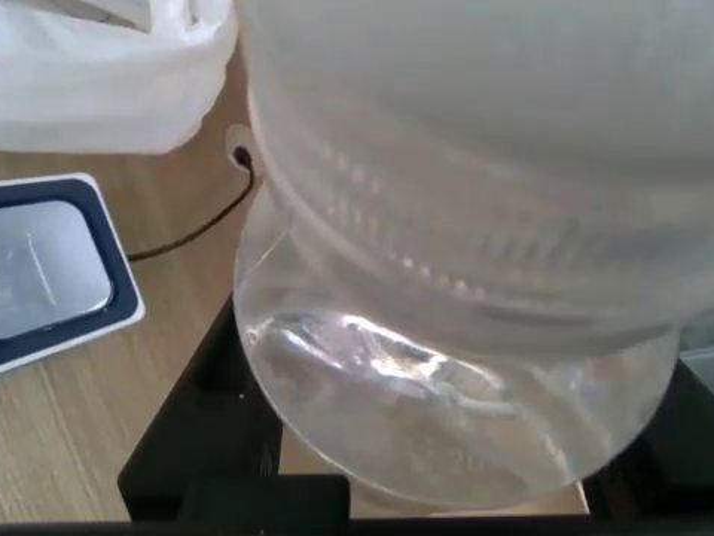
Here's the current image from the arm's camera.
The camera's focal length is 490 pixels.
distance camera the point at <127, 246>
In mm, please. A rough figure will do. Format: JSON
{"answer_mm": 362}
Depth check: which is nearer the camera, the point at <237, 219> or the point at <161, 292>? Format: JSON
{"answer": "point at <161, 292>"}
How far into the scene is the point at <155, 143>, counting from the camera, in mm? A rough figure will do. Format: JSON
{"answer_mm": 346}
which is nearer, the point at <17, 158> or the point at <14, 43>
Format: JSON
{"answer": "point at <14, 43>"}
